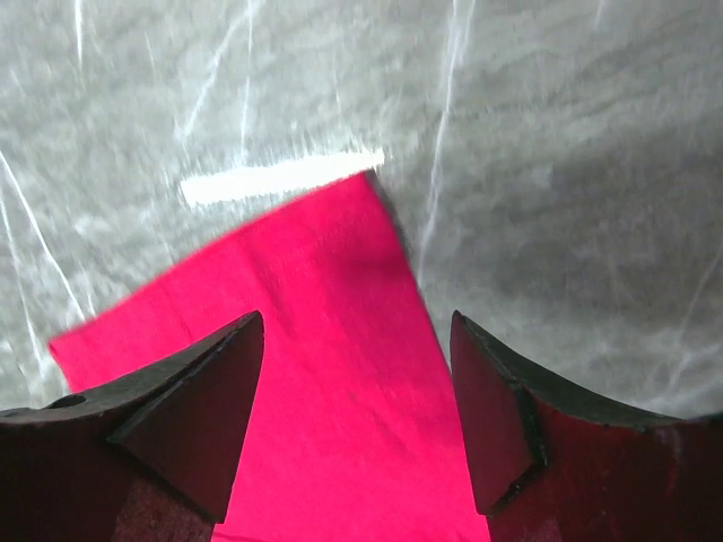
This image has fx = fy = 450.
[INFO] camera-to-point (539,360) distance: 6.7 in
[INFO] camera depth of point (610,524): 2.1 in
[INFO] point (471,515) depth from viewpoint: 7.7 in
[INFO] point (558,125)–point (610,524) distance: 4.9 in
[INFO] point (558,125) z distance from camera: 5.7 in
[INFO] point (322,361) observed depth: 7.5 in
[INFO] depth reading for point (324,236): 6.8 in
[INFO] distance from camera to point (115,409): 2.7 in
